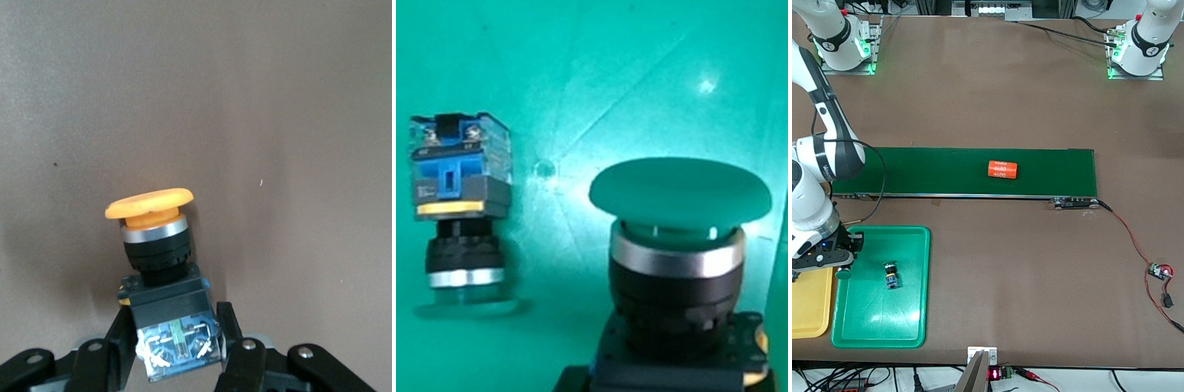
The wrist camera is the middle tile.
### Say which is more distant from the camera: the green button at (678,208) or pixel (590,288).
pixel (590,288)

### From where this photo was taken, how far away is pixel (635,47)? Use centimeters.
29 cm

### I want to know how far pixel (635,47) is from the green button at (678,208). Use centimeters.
17 cm

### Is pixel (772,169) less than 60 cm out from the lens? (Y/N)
Y

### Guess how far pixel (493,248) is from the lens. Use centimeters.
26 cm

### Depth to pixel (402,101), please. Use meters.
0.30 m

